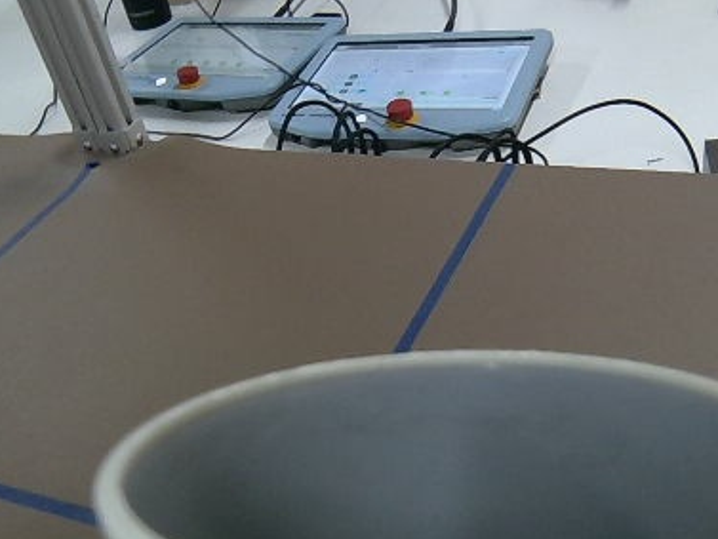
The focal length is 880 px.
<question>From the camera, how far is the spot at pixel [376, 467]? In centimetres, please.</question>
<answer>14.2 centimetres</answer>
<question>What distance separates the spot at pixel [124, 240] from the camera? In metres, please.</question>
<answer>0.747 metres</answer>
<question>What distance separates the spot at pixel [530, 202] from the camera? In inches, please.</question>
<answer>26.5 inches</answer>
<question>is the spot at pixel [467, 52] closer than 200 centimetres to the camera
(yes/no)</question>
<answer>Yes</answer>
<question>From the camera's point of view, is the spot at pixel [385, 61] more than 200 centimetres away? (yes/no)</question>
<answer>No</answer>
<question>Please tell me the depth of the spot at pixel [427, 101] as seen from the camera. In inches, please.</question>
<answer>39.4 inches</answer>
